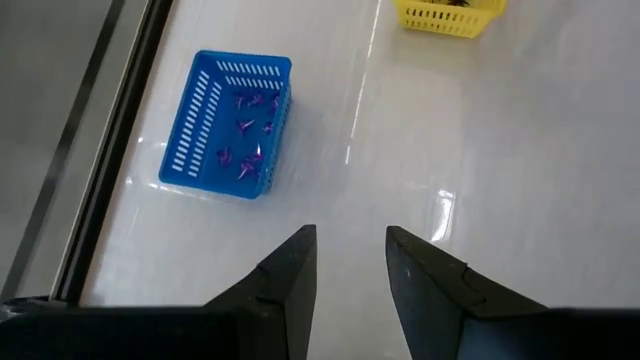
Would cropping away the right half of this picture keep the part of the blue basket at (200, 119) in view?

yes

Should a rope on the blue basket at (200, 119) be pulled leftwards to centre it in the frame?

no

